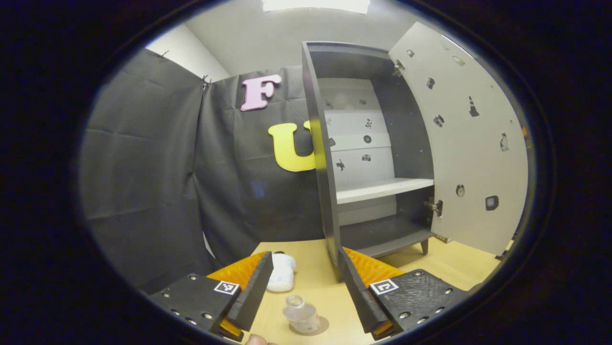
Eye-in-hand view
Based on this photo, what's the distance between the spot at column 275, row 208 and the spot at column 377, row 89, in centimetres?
Estimated: 92.5 cm.
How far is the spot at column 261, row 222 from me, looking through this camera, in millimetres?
I'd say 816 mm.
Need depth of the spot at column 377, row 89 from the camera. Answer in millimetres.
Roughly 618 mm from the viewpoint.
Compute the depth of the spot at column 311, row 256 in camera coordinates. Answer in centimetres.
Around 60.2 cm.
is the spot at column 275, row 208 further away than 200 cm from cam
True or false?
false
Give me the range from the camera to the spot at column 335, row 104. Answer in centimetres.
About 65.7 cm from the camera.
